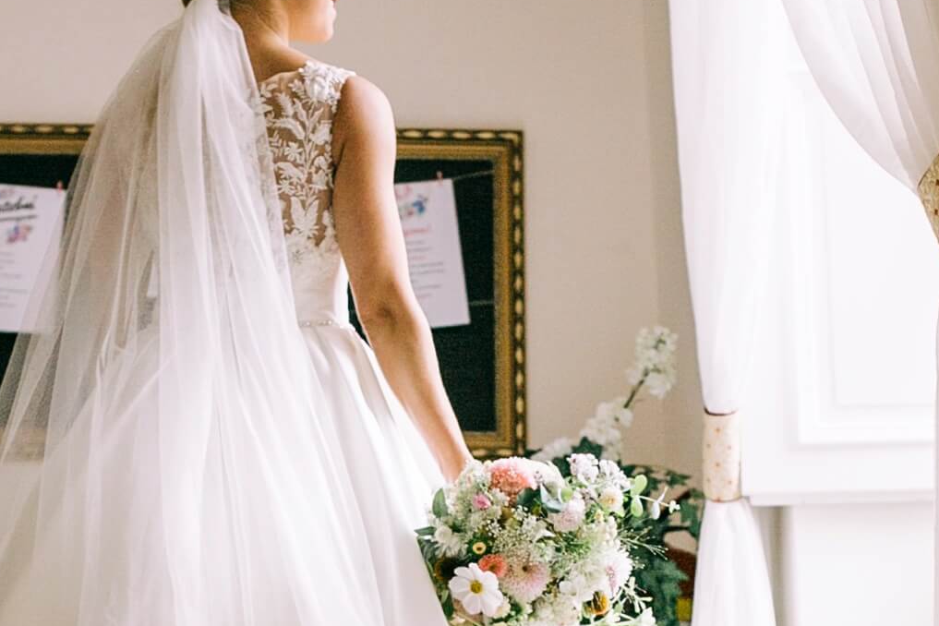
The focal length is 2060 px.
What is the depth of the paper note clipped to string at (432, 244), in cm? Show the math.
Endpoints: (423, 181), (444, 327)
True size ≈ 34.7 cm
Size in pixels = √((444 − 423)² + (327 − 181)²) = 148 px
Depth = focal length × true size / size in pixels = 2060 × 34.7 / 148 = 483.0 cm
